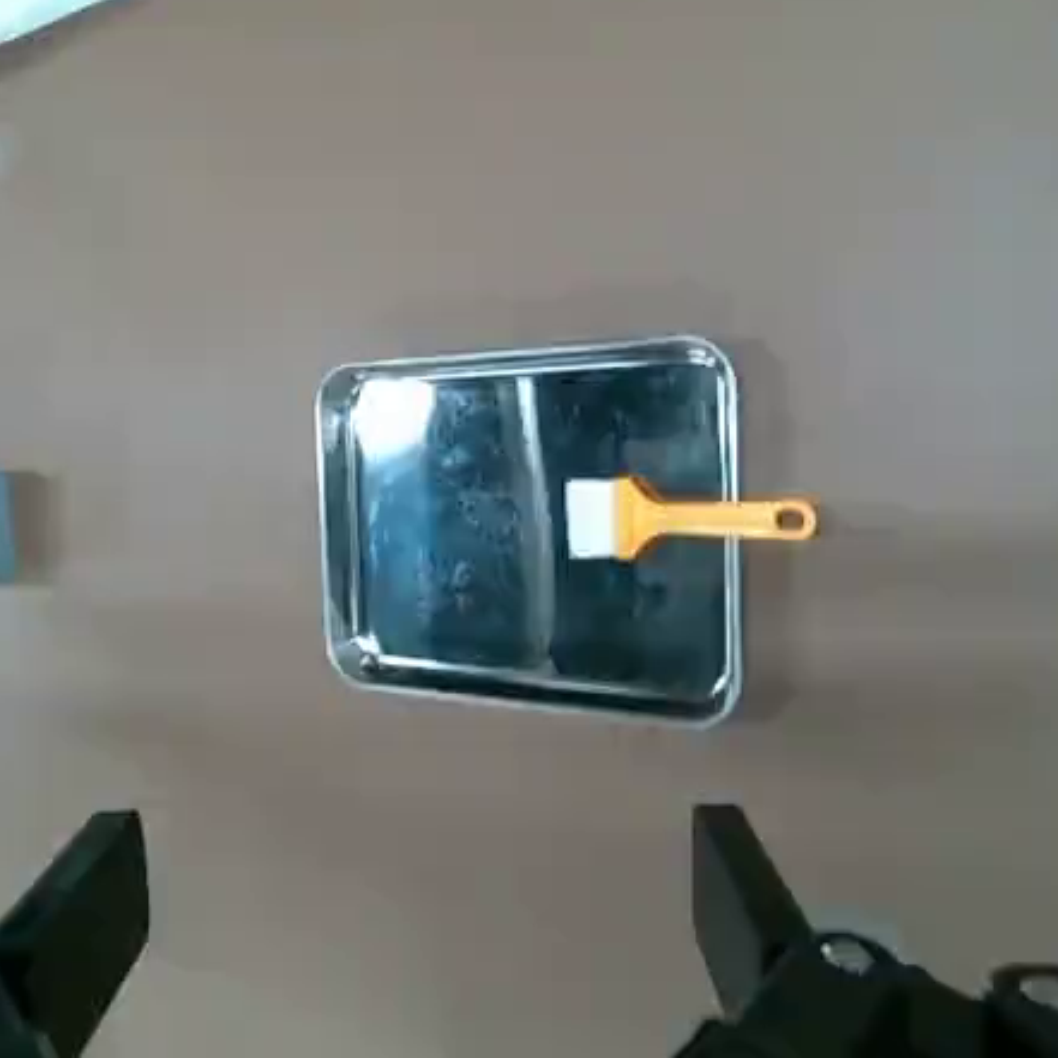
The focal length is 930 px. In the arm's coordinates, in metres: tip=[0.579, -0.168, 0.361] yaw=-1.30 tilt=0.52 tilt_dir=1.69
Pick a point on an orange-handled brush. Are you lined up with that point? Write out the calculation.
Orange-handled brush: at (615, 517)
Where the gripper would land: (818, 564)
Error right in the picture ≈ -0.105 m
Error up in the picture ≈ 0.021 m
Picture right, in the arm's axes = (cos(yaw), sin(yaw)) = (cos(-1.30), sin(-1.30)) = (0.267, -0.964)
Picture up, in the arm's axes = (-sin(yaw), cos(yaw)) = (0.964, 0.267)
Move = error right · picture right + error up · picture up = -0.105 · (0.267, -0.964) + 0.021 · (0.964, 0.267) = (-0.008, 0.107) m
New position = tip + move = (0.579, -0.168) + (-0.008, 0.107) = (0.571, -0.061) m
Length of the move = √((-0.008)² + 0.107²) = 0.107 m
Lined up (within 0.02 m)? 0.107 ≥ 0.02, so no
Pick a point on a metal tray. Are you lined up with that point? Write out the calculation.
Metal tray: at (457, 591)
Where the gripper would land: (818, 564)
Error right in the picture ≈ -0.211 m
Error up in the picture ≈ -0.028 m
Picture right, in the arm's axes = (cos(yaw), sin(yaw)) = (cos(-1.30), sin(-1.30)) = (0.267, -0.964)
Picture up, in the arm's axes = (-sin(yaw), cos(yaw)) = (0.964, 0.267)
Move = error right · picture right + error up · picture up = -0.211 · (0.267, -0.964) + (-0.028) · (0.964, 0.267) = (-0.083, 0.196) m
New position = tip + move = (0.579, -0.168) + (-0.083, 0.196) = (0.496, 0.028) m
Length of the move = √((-0.083)² + 0.196²) = 0.213 m
Lined up (within 0.02 m)? 0.213 ≥ 0.02, so no
